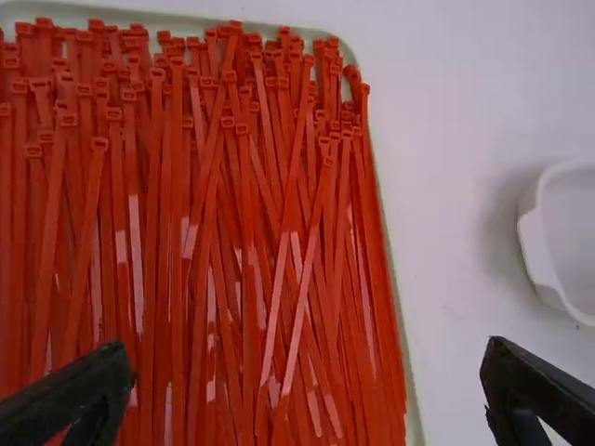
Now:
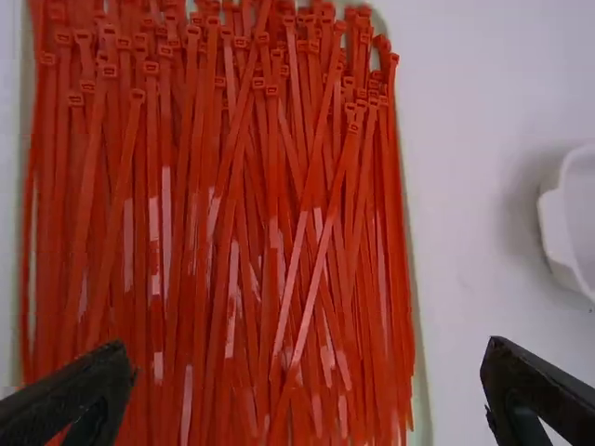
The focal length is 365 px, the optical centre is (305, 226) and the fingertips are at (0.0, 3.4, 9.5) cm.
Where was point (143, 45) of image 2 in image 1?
[105, 90]
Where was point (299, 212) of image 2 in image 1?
[277, 251]
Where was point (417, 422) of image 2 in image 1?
out of view
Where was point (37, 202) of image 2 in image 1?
out of view
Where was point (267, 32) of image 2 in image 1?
[234, 70]
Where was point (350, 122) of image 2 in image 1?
[324, 156]
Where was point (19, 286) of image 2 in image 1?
out of view
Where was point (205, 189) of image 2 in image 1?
[177, 231]
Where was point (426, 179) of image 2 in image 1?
[405, 208]
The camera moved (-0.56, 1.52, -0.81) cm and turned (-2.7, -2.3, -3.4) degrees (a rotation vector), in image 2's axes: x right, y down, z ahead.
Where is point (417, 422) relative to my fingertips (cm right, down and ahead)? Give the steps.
In image 1: out of view, so can't triangulate
Depth by eye ≈ 27.2 cm
Right of the camera ≈ 8.5 cm
Down from the camera ≈ 14.8 cm
Offset = (right, down, depth) − fingertips = (8.5, 14.8, 27.2) − (0.0, 3.4, 9.5) = (8.5, 11.4, 17.7) cm
Would the fingertips close on that exact spot? no
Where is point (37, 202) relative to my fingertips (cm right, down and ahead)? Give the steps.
In image 1: out of view, so can't triangulate
Depth by eye ≈ 21.6 cm
Right of the camera ≈ -16.1 cm
Down from the camera ≈ -1.5 cm
Offset = (right, down, depth) − fingertips = (-16.1, -1.5, 21.6) − (0.0, 3.4, 9.5) = (-16.1, -4.9, 12.1) cm
Would the fingertips close on that exact spot? no
